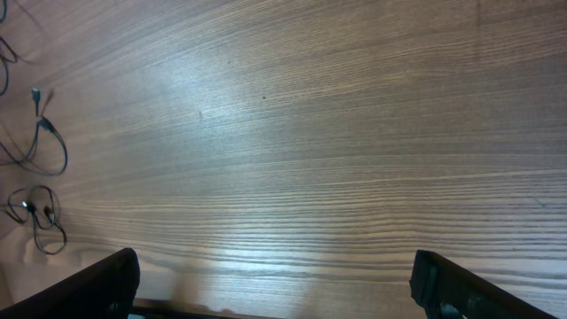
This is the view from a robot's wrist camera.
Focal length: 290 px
At what distance from the camera does the surface at (473, 112) appear? Answer in a sentence.
The z-distance from the camera to the surface at (473, 112) is 32.7 centimeters.
Does the surface at (189, 264) lie beyond 30 centimeters of the camera?
yes
Distance of the surface at (328, 81) from the lens? Answer in a sentence.
From where the picture was taken, the surface at (328, 81) is about 37.8 centimeters away.
The surface at (166, 79) and the surface at (328, 81): distance? Answer in a sentence.
The estimated distance from the surface at (328, 81) to the surface at (166, 79) is 26.5 centimeters.
Looking at this photo, what's the depth of the surface at (519, 162)? Answer in a sentence.
The surface at (519, 162) appears at a camera distance of 32.0 centimeters.
Give me the range from the camera to the surface at (391, 124). Answer in a sentence.
The camera is separated from the surface at (391, 124) by 36.0 centimeters.
For this image, determine the depth of the surface at (166, 79). Answer in a sentence.
From where the picture was taken, the surface at (166, 79) is about 46.7 centimeters away.
Say whether the surface at (32, 130) is located less than 100 centimeters from the camera that shot this.
yes
